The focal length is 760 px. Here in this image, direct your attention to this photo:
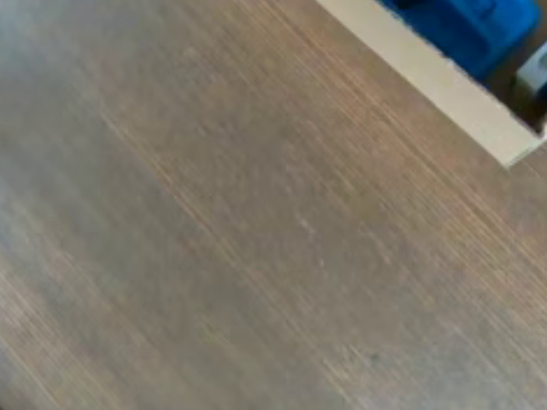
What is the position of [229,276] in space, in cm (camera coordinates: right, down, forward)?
(-2.2, 3.5, 38.1)

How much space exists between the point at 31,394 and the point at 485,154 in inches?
10.20

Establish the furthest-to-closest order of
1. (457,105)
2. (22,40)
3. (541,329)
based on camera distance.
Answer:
1. (22,40)
2. (541,329)
3. (457,105)

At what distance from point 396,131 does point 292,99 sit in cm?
5.5

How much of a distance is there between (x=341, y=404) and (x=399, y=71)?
0.536 feet

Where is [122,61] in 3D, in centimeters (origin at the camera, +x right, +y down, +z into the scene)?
(-8.0, -7.6, 39.7)

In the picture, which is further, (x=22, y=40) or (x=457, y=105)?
(x=22, y=40)

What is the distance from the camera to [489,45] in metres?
0.345

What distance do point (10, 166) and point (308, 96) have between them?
0.163 metres

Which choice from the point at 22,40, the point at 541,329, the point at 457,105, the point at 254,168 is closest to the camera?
the point at 457,105

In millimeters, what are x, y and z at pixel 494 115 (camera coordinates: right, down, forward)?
(82, -33, 278)

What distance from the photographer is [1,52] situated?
16.08 inches

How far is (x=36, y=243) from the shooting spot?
0.398 m

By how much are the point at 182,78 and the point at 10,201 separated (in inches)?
4.45

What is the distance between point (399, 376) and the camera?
14.33 inches

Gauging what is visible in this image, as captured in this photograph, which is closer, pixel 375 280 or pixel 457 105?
pixel 457 105

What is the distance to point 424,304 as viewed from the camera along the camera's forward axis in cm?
36.4

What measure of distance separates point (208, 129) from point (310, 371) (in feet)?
0.429

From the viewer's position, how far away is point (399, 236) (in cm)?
36.8

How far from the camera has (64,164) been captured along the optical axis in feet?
1.307

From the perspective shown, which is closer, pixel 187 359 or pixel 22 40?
pixel 187 359

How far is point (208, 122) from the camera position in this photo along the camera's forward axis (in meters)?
0.387

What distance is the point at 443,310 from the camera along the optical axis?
36.2 centimetres
